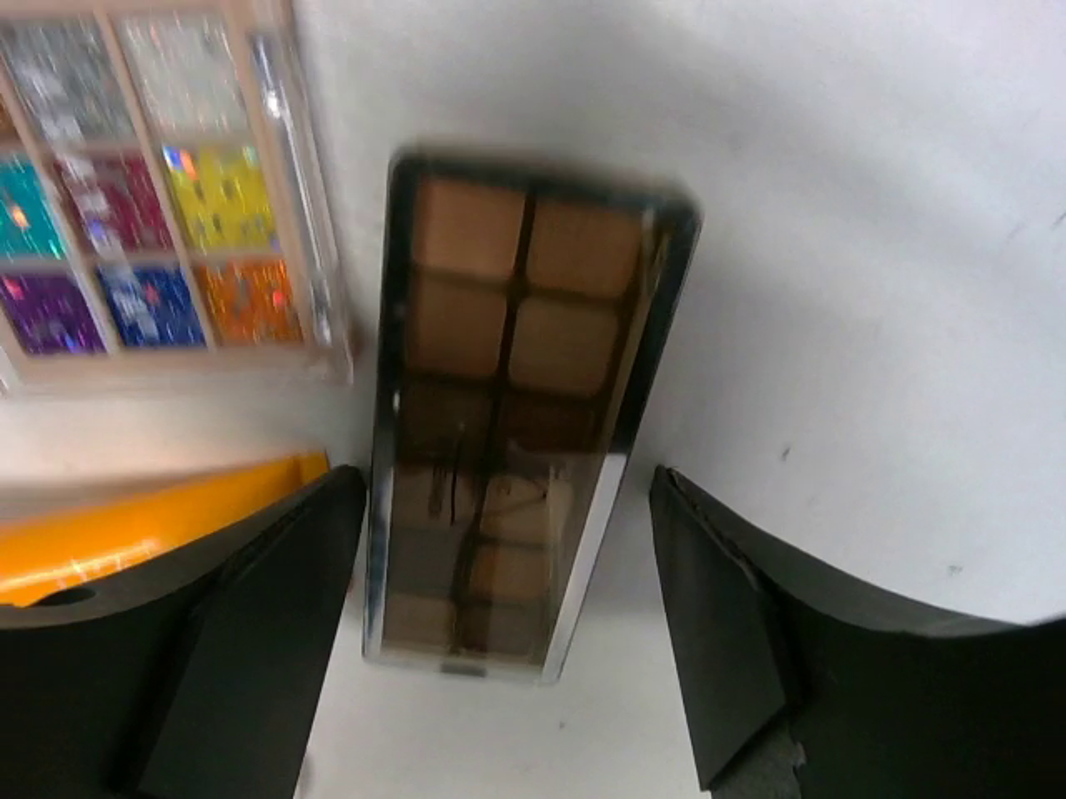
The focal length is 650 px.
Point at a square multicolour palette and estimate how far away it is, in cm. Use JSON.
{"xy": [142, 200], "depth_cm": 11.4}
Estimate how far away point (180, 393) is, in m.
0.136
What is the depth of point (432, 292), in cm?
12.0
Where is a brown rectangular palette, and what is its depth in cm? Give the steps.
Pixel: (507, 435)
Edge pixels: (375, 401), (632, 441)
Apparent size = √((632 - 375)² + (441 - 401)²) = 260 px
Physical size ≈ 5.4 cm
Distance = focal length × physical size / apparent size = 650 × 5.4 / 260 = 13.5 cm
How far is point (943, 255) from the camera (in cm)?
12.0
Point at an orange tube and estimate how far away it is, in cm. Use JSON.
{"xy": [132, 535], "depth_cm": 13.9}
